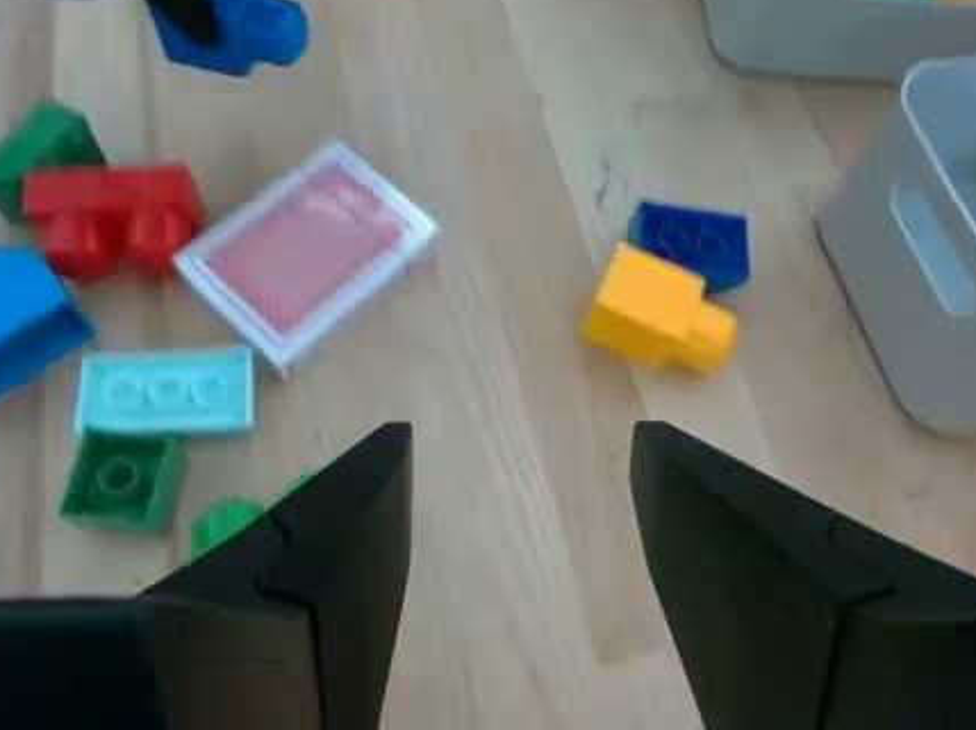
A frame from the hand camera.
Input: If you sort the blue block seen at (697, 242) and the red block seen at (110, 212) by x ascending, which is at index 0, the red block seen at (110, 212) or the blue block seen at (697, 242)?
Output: the red block
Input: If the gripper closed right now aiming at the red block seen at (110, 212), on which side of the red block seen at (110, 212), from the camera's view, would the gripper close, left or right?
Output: right
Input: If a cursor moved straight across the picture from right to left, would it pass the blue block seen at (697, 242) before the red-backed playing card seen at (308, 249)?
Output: yes
